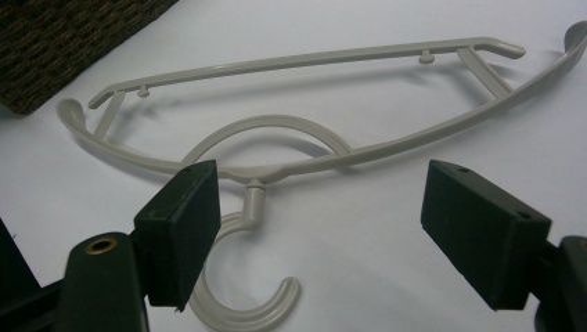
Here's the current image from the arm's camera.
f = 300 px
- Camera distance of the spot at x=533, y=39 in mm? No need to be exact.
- 218 millimetres
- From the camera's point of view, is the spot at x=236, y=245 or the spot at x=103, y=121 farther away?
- the spot at x=103, y=121
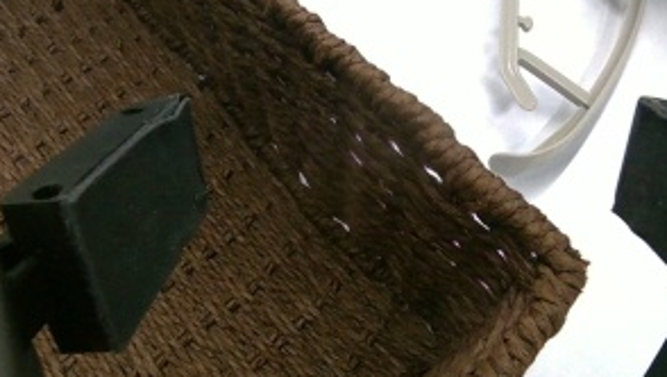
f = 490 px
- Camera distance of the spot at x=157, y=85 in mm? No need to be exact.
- 271 millimetres
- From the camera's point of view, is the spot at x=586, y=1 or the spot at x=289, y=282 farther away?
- the spot at x=586, y=1
